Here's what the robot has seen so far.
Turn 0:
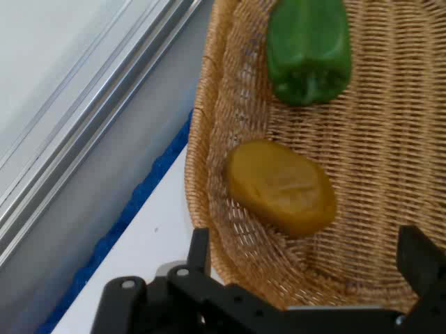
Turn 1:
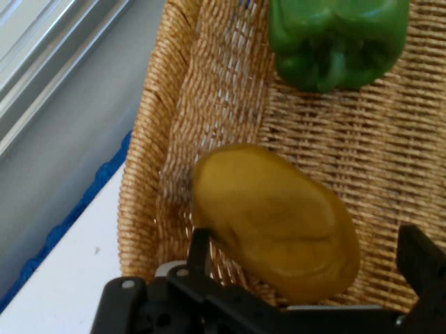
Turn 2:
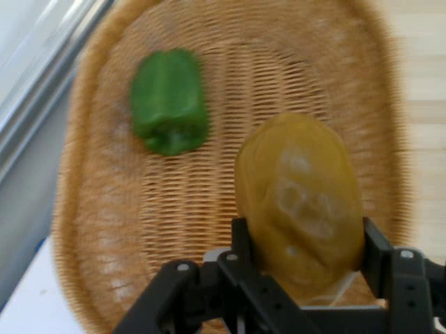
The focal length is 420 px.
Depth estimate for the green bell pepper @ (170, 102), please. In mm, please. around 336 millimetres
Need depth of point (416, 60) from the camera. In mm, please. around 395 millimetres
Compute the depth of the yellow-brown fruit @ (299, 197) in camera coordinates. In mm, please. around 153 millimetres
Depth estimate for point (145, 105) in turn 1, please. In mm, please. around 190 millimetres
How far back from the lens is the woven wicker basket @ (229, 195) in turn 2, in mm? around 370 millimetres
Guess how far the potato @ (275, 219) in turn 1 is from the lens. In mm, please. around 185 millimetres
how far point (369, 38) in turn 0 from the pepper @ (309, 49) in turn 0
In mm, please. around 90 millimetres
